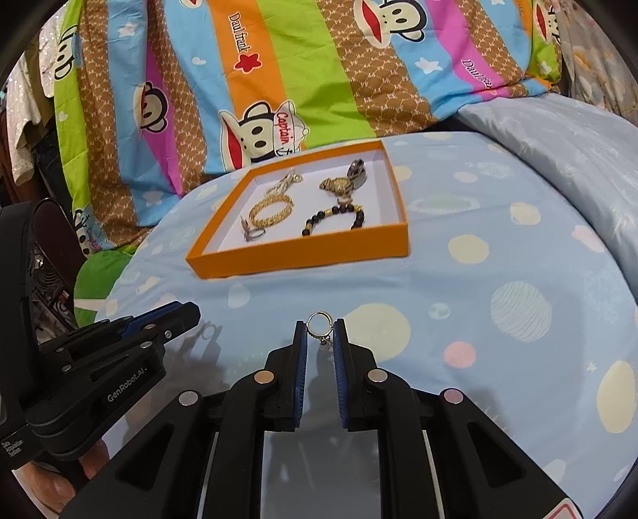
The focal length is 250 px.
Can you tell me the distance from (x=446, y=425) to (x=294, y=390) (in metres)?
0.049

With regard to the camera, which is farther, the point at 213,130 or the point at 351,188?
the point at 213,130

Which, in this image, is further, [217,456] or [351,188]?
[351,188]

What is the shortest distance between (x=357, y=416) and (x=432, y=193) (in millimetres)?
238

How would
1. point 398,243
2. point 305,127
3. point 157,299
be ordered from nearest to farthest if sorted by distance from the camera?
point 398,243 < point 157,299 < point 305,127

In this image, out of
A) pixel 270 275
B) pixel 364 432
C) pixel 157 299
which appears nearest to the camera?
pixel 364 432

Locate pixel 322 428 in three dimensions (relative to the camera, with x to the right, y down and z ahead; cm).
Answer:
(0.1, 8.9, 11.7)

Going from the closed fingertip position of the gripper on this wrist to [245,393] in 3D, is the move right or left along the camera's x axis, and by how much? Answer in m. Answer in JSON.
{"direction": "left", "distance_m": 0.024}

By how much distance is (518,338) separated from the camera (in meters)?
0.112

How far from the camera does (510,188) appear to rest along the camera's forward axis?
206 mm

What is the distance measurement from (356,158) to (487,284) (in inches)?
10.12

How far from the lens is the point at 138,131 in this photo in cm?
46.1

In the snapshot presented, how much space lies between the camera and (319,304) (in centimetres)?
18.1

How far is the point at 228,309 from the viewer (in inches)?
8.02

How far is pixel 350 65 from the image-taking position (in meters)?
0.426

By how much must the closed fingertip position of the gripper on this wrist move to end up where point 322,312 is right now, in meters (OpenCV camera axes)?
(0.000, -0.012, 0.005)

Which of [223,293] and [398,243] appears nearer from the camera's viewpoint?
[398,243]

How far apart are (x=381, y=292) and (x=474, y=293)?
68 mm

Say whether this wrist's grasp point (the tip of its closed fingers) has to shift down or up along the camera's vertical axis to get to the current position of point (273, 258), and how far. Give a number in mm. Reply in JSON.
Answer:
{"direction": "up", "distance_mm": 45}

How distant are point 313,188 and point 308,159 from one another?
6.3cm

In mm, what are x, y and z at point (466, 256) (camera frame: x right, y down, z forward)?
(114, -10, 169)

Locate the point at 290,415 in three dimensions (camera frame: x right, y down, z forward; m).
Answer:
(-0.009, 0.043, 0.064)

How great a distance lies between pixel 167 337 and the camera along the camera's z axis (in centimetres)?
12.8

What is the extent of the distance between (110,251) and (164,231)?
0.987 ft

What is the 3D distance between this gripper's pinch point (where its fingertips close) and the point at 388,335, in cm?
4.5

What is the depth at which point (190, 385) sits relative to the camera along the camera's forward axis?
0.520ft

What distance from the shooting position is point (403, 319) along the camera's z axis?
0.496 feet
